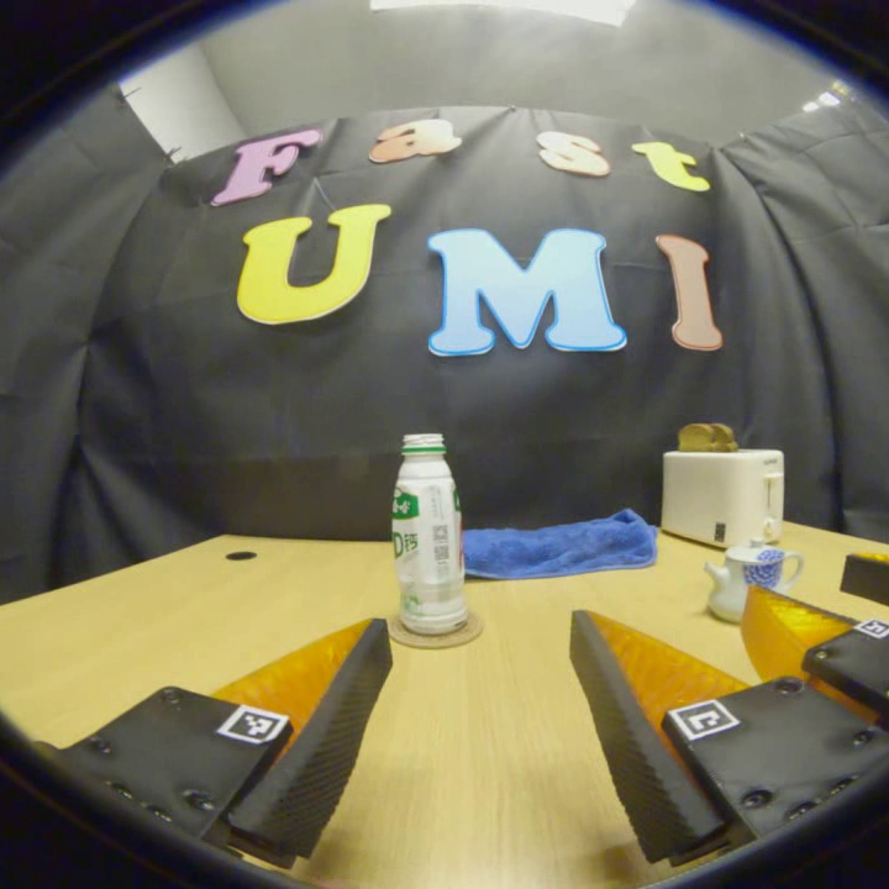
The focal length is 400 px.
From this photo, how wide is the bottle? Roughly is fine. 6 cm
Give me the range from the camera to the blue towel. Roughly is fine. 58 cm
